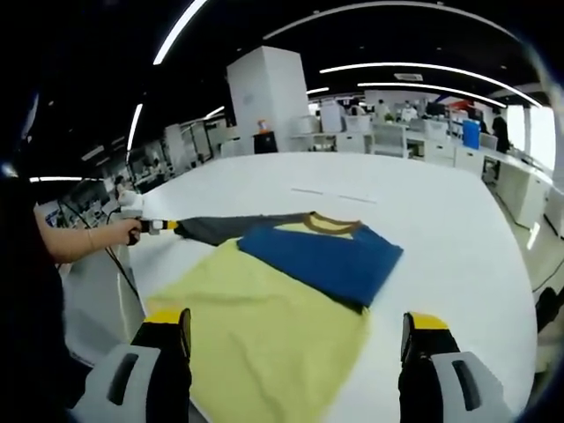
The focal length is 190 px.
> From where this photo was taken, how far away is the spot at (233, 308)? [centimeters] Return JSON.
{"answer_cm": 26.0}
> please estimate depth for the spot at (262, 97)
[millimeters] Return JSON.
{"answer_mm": 2469}
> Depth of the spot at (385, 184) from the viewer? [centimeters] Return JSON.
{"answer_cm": 56.6}
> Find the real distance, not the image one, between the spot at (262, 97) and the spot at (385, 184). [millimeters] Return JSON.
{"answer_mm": 2843}
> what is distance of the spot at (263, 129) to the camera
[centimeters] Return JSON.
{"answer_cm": 267.4}
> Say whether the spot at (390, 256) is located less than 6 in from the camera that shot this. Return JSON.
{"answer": false}
